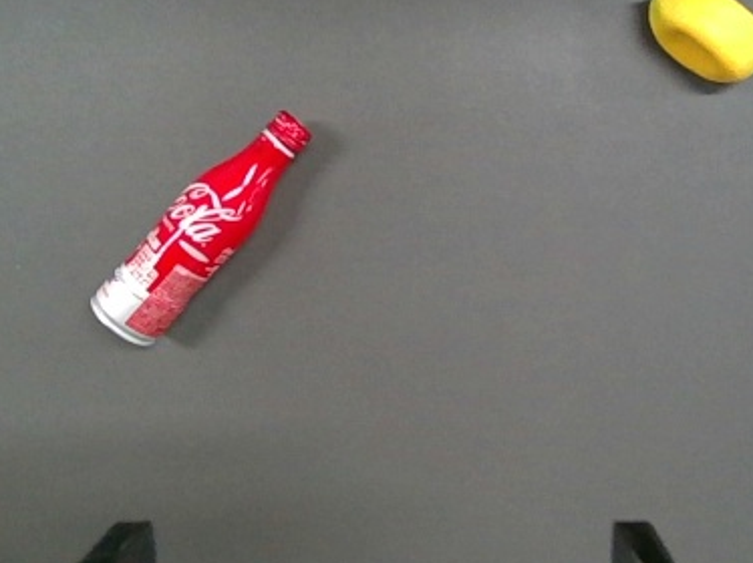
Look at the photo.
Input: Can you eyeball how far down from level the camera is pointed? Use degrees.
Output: About 83°.
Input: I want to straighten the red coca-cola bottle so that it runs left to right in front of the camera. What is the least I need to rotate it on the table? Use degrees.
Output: About 48°.
